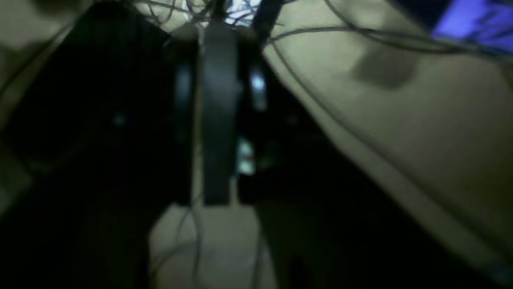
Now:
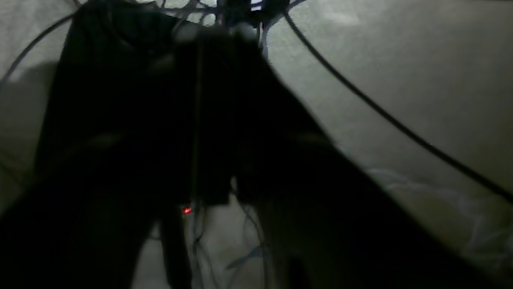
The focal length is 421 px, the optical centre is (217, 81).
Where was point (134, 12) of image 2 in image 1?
[138, 20]
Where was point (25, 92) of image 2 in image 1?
[20, 60]
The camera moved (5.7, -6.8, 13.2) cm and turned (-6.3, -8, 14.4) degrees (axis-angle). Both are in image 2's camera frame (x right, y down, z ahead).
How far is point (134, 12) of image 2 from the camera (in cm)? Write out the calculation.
Match in image 1: (138, 20)
Lens distortion: small
Corrected for the turn = (138, 20) rotated by (6.3, 8, -14.4) degrees = (178, -12)
Disparity in x = 178 - 134 = 44 px
Pixels from centre = 178 - 217 = -39 px
Depth = (focal length × move right - pixels from centre × move ahead) / disparity = (421 × 5.7 - (-39) × 13.2) / 44 = (2399.7 - (-514.8)) / 44 = 2914.5 / 44 = 66.2 cm
